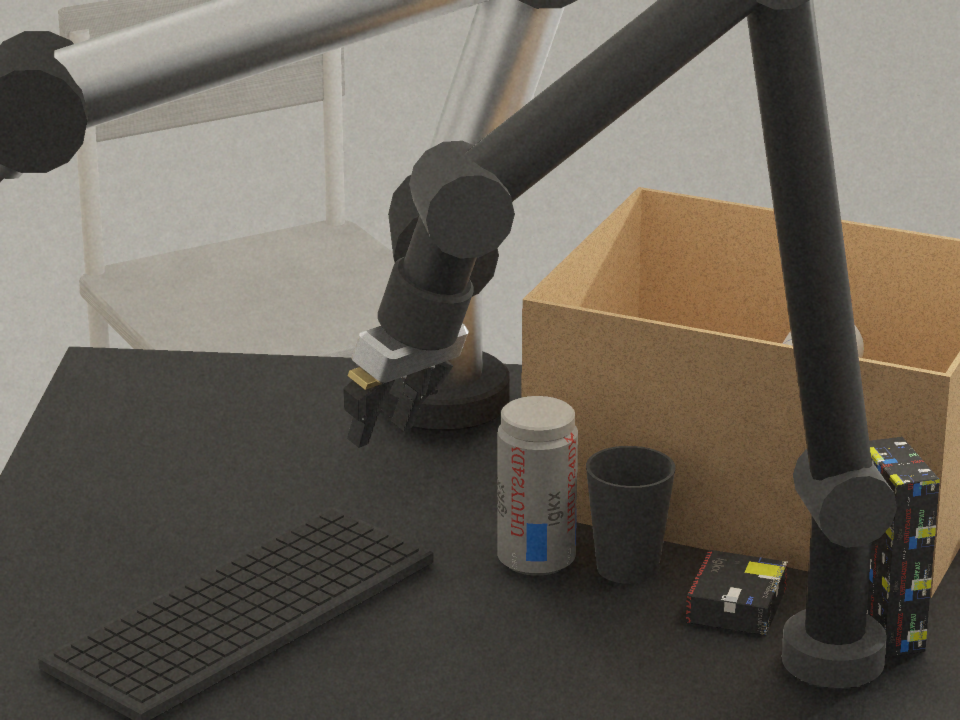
1. From where this photo was taken, how far away is the cup @ (629, 510)?
7.9 ft
2. Compare the depth of the box @ (904, 548) and the surface at (446, 68); which is closer to the camera?
the box @ (904, 548)
3. Give me the depth of the jar @ (537, 485).
7.9 ft
4. Is the surface at (728, 517) farther from the camera than the surface at (534, 188)? Write 1 for yes and 0 for no.
0
5. How far into the scene is the surface at (470, 312), counting from the camera?
8.8 ft
6. What is the direct line distance between the cup @ (629, 510) and the jar @ (537, 485)?
0.3 ft
7. depth of the surface at (629, 513)
7.9 ft
